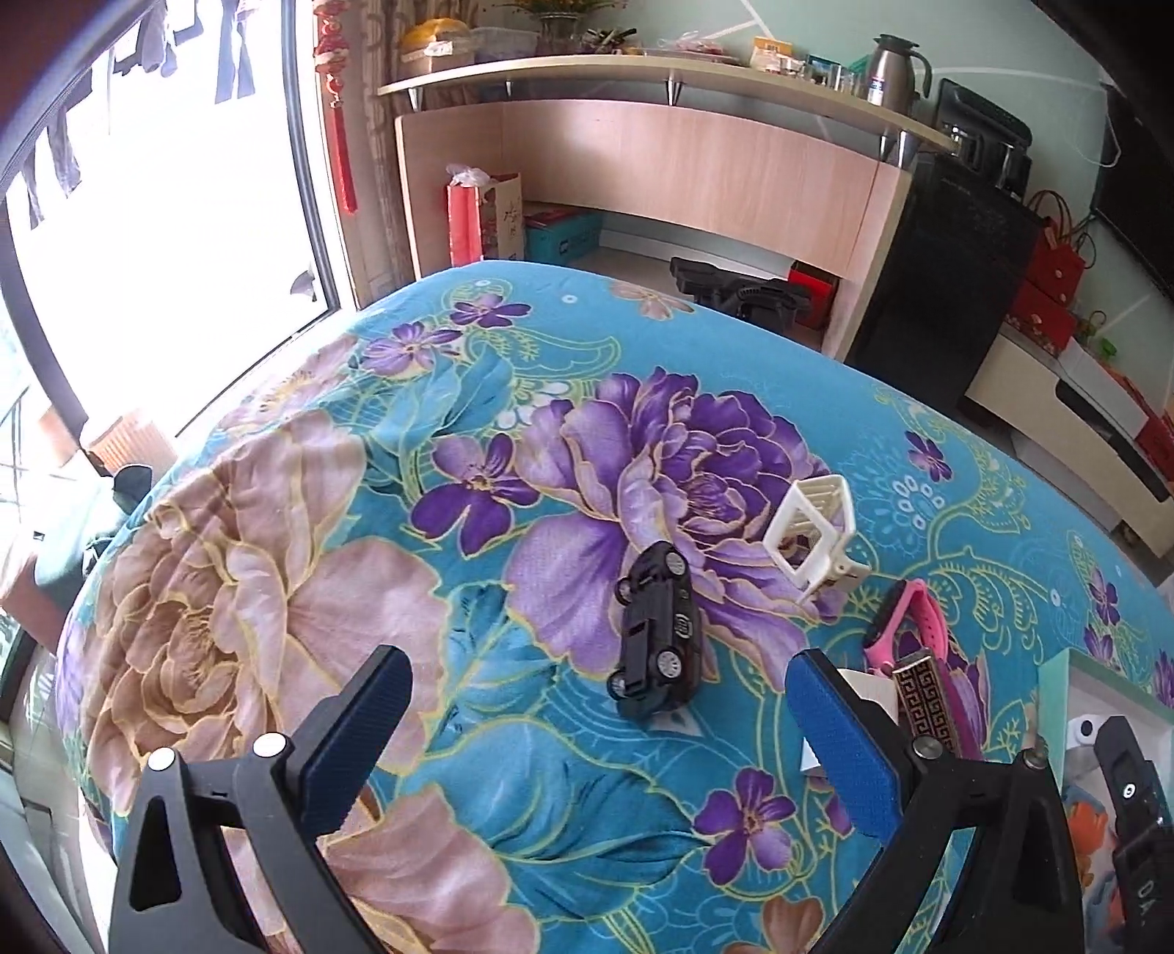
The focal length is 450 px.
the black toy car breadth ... 3.2 cm
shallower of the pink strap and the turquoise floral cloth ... The turquoise floral cloth
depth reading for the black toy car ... 16.2 cm
